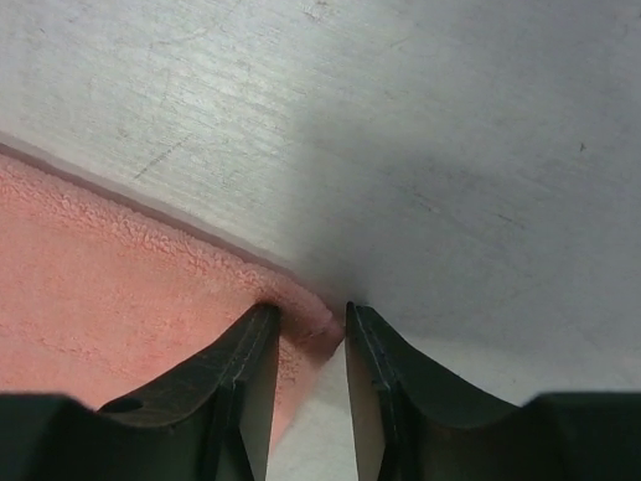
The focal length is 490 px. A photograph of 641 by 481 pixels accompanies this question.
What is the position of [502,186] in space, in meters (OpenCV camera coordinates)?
(0.045, -0.013, 0.121)

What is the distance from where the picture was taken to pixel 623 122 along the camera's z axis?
0.356 ft

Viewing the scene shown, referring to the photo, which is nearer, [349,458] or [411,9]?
[411,9]

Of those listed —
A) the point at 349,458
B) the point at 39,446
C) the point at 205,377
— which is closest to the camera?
the point at 39,446

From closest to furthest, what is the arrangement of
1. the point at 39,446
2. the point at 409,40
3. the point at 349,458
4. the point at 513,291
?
the point at 39,446
the point at 409,40
the point at 513,291
the point at 349,458

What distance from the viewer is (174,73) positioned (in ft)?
0.391

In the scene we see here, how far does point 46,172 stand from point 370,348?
10.7 centimetres

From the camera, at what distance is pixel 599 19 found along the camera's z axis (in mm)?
99

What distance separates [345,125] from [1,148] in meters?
0.100

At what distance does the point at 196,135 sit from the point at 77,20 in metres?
0.038

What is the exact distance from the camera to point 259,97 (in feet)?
0.390

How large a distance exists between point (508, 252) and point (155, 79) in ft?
0.332

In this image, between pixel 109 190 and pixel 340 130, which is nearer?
pixel 340 130

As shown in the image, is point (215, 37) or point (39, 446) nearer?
point (39, 446)

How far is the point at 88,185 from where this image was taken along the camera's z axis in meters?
0.140

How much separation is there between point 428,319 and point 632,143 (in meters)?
0.069

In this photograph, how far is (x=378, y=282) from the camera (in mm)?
142

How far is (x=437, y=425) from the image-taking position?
4.0 cm

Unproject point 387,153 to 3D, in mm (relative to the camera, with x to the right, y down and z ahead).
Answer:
(17, -22, 121)

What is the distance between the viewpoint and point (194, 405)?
69 millimetres

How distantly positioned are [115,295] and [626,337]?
15.7 cm

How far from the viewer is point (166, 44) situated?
0.379ft

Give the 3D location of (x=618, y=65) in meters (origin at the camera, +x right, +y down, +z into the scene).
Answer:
(0.063, -0.037, 0.103)
